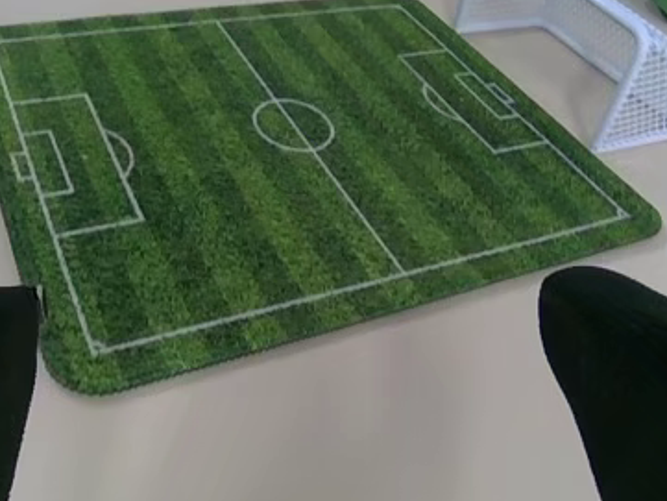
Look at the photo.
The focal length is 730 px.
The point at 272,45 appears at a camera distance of 34.1 centimeters.
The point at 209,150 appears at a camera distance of 27.6 centimeters.
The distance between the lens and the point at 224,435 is 19.4 centimeters.
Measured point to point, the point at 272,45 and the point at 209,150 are 9.0 centimeters apart.
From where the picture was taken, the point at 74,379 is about 19.3 centimeters away.
